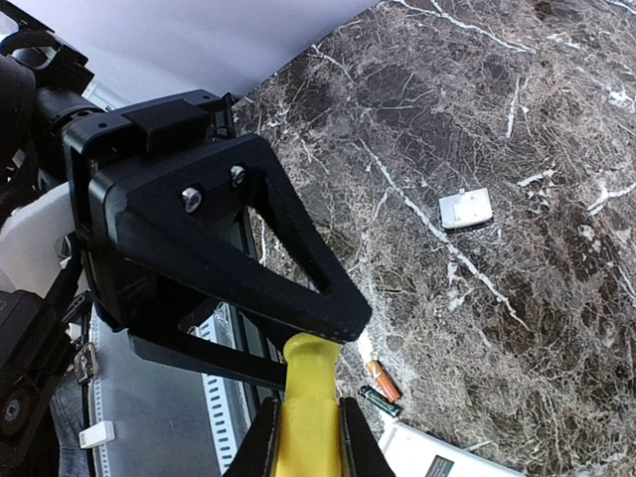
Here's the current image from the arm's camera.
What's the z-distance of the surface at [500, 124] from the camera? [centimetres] 30.0 centimetres
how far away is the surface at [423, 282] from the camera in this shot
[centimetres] 29.8 centimetres
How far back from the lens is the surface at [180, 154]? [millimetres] 105 millimetres
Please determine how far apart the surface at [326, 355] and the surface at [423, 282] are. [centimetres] 21.8 centimetres
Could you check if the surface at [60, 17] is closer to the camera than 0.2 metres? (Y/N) N
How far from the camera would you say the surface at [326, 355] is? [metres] 0.104 metres
